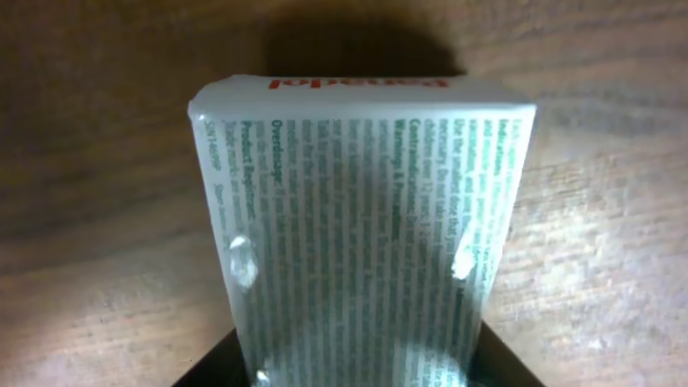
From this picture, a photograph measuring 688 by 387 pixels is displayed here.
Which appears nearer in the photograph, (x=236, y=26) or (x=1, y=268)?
(x=236, y=26)

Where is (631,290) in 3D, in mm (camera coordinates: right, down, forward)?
(75, 25, 102)

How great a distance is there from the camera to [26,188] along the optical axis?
94mm

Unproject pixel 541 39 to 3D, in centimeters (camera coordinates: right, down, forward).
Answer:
(4.0, -3.2, 8.0)

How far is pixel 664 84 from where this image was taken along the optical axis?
0.083m

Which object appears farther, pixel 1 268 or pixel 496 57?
pixel 1 268

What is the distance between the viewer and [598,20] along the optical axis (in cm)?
7.8

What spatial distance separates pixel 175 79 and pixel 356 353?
0.067m

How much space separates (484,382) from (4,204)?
4.55 inches

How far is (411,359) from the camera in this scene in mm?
73

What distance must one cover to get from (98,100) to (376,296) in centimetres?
7.3

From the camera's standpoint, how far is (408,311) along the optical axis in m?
0.068

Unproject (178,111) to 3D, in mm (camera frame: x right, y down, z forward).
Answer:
(-36, -18, 86)

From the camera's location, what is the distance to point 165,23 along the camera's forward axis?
79 millimetres

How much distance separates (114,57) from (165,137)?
1.9 cm

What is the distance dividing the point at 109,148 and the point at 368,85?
6.4 cm

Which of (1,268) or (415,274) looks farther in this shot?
(1,268)

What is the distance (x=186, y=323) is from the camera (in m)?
0.108

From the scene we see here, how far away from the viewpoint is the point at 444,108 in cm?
5.5

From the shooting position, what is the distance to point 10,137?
0.089m

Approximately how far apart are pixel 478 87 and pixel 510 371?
47mm
